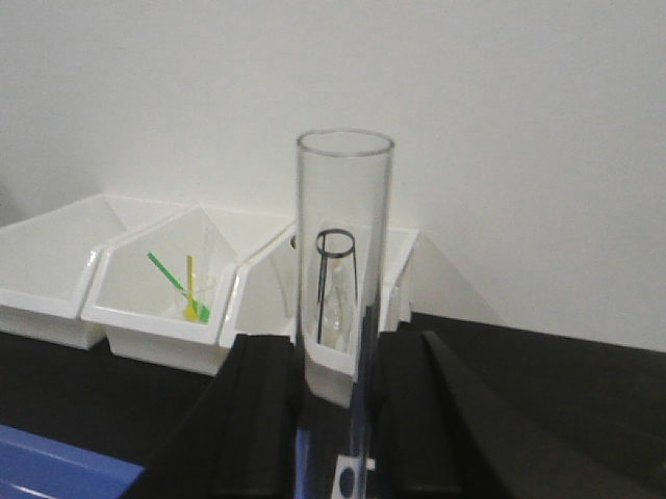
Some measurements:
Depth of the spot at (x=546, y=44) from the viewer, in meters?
0.542
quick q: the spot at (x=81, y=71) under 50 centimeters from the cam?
no
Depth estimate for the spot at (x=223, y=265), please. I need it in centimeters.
72.0
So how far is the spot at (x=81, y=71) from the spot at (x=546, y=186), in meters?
0.627
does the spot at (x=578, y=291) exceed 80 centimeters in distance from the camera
no
